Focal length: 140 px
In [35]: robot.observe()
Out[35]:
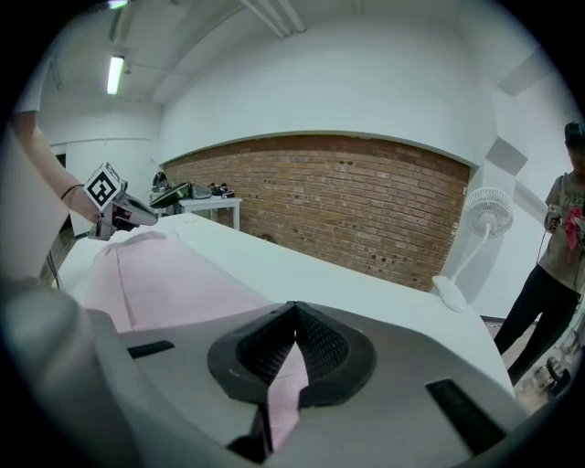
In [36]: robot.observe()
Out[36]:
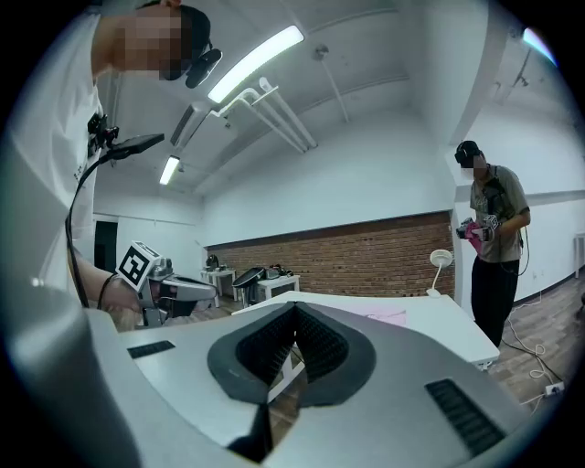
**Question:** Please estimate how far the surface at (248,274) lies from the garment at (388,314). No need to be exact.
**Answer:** 1605 mm.

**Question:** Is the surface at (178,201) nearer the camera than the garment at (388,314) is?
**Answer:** No.

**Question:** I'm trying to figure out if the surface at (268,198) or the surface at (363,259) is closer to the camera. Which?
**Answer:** The surface at (363,259).

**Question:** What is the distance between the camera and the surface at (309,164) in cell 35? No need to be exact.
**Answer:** 1176 mm.

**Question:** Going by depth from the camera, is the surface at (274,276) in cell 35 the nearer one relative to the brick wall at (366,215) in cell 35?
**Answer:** Yes.

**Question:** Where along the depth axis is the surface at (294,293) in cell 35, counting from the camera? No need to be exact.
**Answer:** 215 mm.

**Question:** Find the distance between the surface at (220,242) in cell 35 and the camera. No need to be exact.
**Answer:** 352 mm.

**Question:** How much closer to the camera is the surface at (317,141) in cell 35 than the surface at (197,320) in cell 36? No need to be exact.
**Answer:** 755 mm.

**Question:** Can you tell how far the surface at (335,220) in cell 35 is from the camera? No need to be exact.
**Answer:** 1228 mm.

